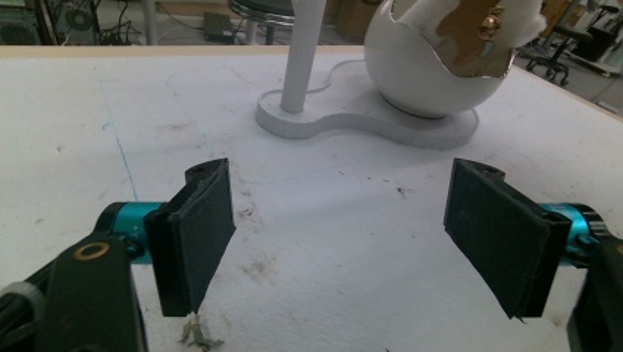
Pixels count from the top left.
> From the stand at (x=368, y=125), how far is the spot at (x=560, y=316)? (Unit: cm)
about 19.5 cm
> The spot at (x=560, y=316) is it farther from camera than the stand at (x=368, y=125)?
no
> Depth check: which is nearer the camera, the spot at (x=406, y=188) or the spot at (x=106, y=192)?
the spot at (x=106, y=192)
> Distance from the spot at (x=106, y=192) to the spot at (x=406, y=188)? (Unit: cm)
about 20.3 cm
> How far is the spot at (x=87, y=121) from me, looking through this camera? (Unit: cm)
about 22.9 cm
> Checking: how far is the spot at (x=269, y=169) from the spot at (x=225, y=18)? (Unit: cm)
about 231.1 cm
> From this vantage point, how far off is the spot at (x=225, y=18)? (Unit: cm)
about 219.1 cm
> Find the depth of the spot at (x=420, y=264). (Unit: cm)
about 19.5 cm
